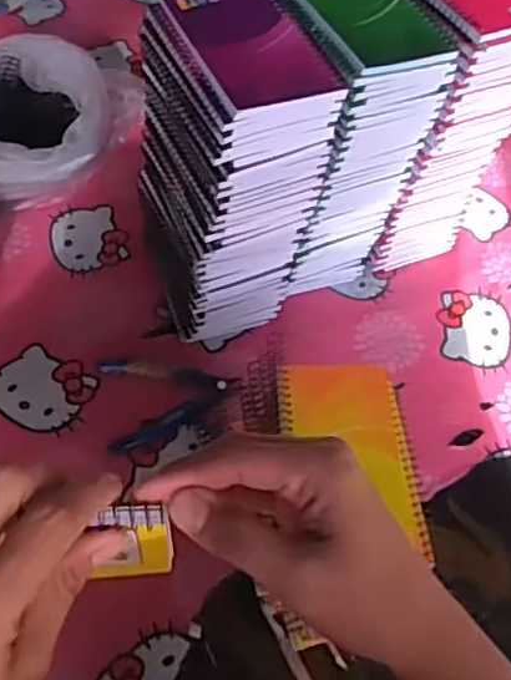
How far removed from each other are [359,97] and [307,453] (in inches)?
10.97

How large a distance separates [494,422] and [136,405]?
315 mm

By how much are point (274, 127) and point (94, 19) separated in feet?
1.877

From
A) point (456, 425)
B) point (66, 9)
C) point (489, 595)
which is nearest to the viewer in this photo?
point (489, 595)

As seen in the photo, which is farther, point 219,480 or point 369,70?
point 369,70

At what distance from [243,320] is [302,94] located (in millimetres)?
265

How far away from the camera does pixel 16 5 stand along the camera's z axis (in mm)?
913

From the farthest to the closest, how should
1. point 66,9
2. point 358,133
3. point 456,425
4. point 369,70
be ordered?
1. point 66,9
2. point 456,425
3. point 358,133
4. point 369,70

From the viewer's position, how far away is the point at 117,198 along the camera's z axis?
0.767 metres

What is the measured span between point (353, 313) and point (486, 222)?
202 mm

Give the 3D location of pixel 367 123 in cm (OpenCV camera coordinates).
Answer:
(8.0, -15.5, 52.9)

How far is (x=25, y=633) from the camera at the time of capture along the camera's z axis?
29.8cm

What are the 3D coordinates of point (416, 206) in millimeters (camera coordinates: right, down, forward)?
(149, -125, 691)

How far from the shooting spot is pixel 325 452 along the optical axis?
322 millimetres

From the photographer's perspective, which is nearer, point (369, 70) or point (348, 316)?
point (369, 70)

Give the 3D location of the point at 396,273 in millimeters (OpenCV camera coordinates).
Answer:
(142, -69, 764)

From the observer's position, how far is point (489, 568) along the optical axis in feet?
2.039

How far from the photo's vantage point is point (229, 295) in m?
0.645

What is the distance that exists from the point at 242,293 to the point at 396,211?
6.34 inches

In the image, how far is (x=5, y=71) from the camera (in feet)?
2.596

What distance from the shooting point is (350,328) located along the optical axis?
0.718 metres

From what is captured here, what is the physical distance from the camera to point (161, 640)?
1.855 ft

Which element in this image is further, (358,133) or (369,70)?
(358,133)
